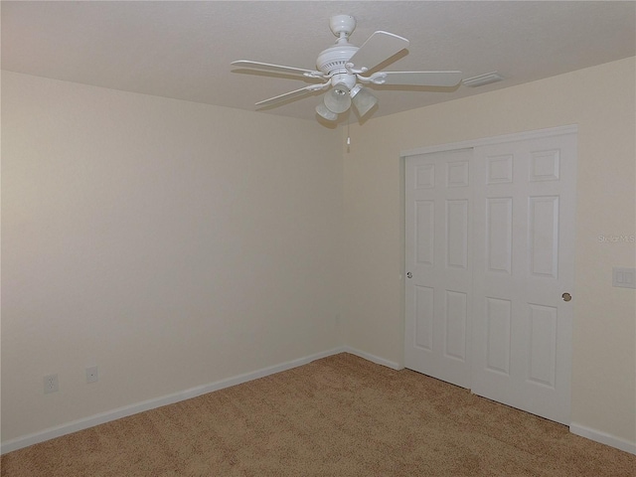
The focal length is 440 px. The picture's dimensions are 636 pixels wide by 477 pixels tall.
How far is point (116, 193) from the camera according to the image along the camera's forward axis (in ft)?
10.9

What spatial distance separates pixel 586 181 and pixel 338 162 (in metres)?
2.39

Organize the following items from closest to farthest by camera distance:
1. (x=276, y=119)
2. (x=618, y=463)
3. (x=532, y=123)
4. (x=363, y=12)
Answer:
(x=363, y=12) < (x=618, y=463) < (x=532, y=123) < (x=276, y=119)

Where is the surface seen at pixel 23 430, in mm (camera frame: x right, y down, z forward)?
(-1986, 1296, 2996)

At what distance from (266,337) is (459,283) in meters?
1.84

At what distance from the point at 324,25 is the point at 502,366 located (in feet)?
9.32

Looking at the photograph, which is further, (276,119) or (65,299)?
(276,119)

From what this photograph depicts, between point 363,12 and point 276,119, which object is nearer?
point 363,12

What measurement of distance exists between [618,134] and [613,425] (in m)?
1.88

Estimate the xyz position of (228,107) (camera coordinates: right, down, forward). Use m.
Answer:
(-0.78, -1.13, 3.85)

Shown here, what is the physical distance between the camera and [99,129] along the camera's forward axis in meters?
3.22

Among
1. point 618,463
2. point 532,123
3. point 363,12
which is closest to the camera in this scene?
point 363,12

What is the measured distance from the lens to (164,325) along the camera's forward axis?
11.8ft

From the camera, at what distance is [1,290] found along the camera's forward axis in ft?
9.46

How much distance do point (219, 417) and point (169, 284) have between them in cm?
111

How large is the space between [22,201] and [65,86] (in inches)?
32.9

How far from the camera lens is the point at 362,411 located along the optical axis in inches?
136

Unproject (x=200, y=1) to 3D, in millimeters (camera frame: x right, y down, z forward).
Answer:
(-505, -1016, 1904)

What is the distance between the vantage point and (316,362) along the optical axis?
4.54 meters

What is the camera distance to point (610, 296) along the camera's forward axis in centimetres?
288

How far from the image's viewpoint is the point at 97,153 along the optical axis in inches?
127

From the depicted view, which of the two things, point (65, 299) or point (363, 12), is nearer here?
point (363, 12)

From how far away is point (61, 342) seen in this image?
3.12m
